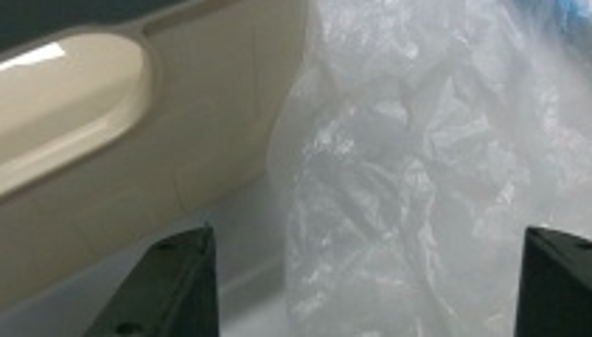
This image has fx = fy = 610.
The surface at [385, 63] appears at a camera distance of 0.195 m.
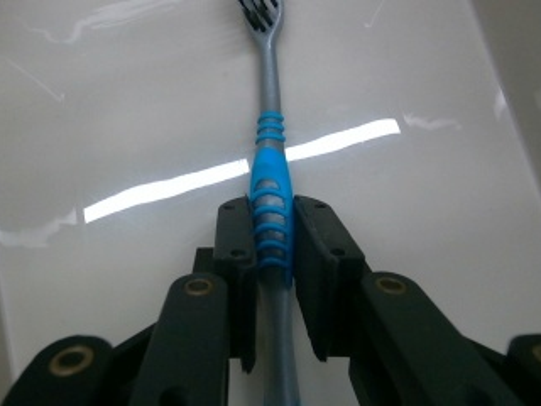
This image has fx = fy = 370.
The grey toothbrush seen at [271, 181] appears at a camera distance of 0.092 m.
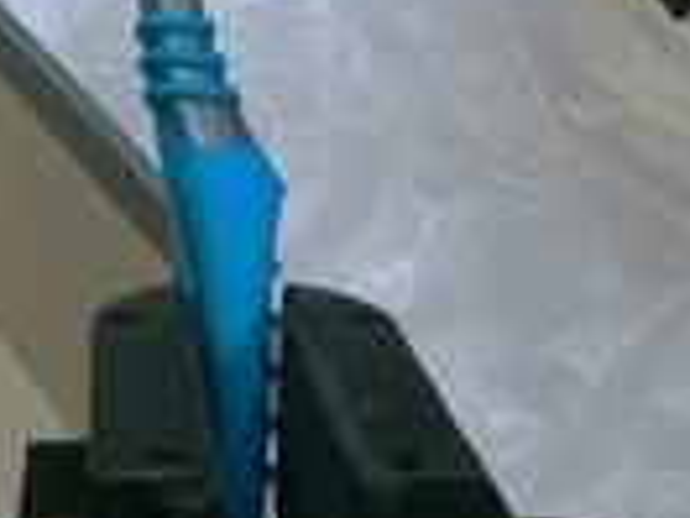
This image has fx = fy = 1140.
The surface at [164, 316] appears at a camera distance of 0.102 m.
